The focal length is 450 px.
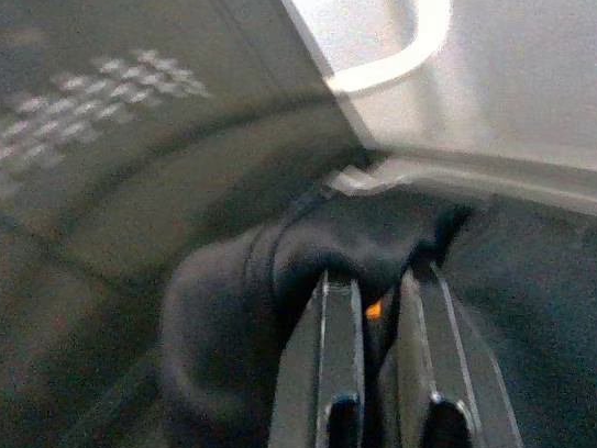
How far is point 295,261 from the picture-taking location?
0.100 metres

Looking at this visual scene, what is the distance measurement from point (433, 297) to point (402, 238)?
0.057 feet

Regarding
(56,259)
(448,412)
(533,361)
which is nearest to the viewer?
(448,412)

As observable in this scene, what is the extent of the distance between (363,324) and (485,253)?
0.038 metres

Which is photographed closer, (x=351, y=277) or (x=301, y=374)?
(x=301, y=374)

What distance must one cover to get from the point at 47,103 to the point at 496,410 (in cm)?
24.1

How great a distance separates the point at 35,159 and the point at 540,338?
236 mm

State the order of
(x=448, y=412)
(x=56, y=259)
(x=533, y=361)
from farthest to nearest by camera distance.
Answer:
1. (x=56, y=259)
2. (x=533, y=361)
3. (x=448, y=412)

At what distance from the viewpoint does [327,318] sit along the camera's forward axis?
82mm

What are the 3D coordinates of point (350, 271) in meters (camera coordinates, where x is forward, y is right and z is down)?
(0.096, 0.011, 0.010)

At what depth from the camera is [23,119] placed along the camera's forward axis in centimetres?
22.1

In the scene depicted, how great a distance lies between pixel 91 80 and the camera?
0.775 feet

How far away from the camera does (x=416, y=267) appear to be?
0.096 m

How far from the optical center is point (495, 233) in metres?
0.110

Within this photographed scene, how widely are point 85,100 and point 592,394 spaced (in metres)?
0.248

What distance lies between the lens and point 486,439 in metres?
0.061

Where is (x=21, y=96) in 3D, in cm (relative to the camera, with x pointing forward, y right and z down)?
(21.9, -13.4, -6.2)

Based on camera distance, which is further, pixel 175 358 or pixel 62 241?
pixel 62 241

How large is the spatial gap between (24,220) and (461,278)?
219 mm

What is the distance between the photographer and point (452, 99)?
611 millimetres

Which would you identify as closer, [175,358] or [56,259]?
[175,358]

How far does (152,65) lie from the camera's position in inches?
10.10

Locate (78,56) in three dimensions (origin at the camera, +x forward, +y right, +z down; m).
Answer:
(0.230, -0.113, -0.086)
